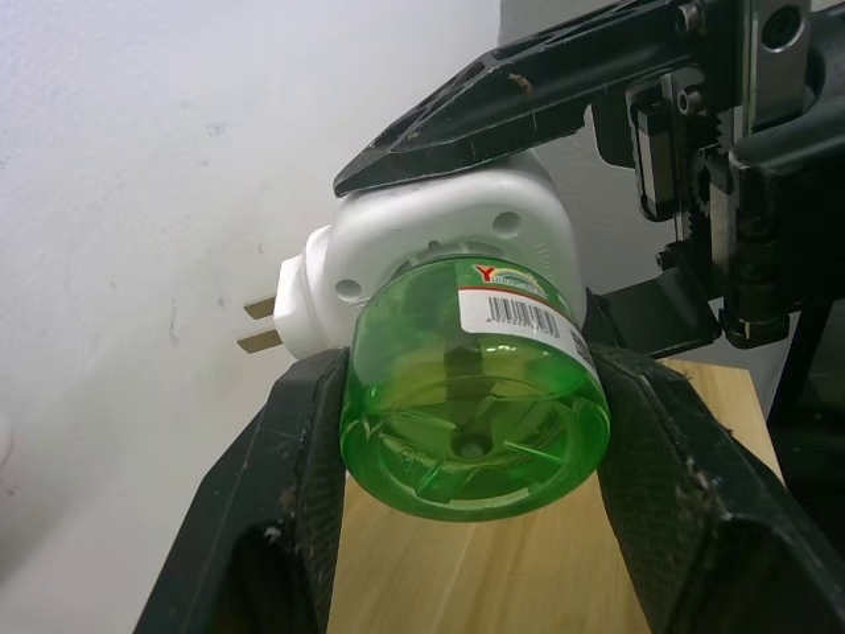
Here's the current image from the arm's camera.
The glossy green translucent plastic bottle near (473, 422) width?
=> about 3.9 centimeters
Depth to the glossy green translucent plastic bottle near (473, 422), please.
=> about 8.0 centimeters
